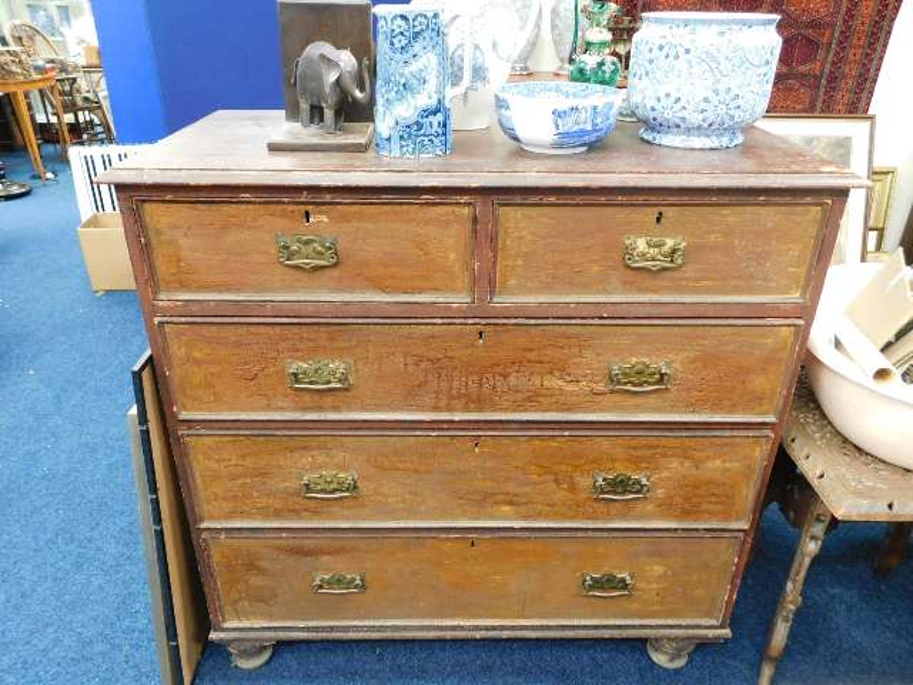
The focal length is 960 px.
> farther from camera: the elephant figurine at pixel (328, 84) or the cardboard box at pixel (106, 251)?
cardboard box
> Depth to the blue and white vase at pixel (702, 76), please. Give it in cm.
144.4
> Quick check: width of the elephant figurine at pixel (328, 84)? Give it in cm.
12.8
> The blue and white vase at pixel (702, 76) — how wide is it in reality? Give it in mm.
248
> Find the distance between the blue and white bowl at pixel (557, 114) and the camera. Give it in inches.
56.0
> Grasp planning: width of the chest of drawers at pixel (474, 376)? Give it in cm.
101.2
